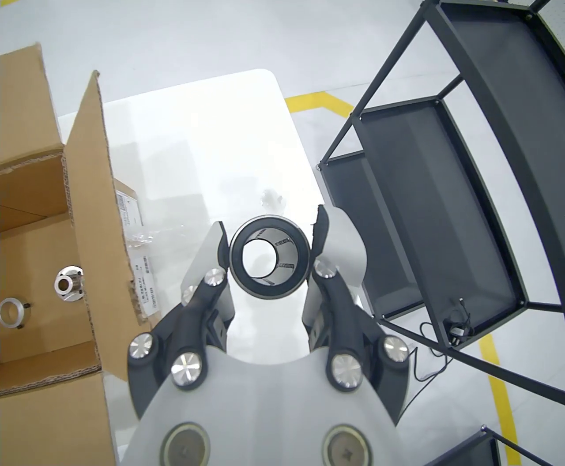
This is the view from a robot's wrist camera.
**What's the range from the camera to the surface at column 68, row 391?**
The surface at column 68, row 391 sits about 17.4 centimetres away.

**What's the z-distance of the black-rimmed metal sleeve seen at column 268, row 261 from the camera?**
About 38.2 centimetres from the camera.

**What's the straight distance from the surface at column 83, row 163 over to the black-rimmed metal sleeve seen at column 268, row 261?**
roughly 28.5 centimetres

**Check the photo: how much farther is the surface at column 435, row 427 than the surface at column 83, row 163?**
About 72.8 centimetres.

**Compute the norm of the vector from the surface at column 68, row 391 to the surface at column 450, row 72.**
223.5 centimetres or so.

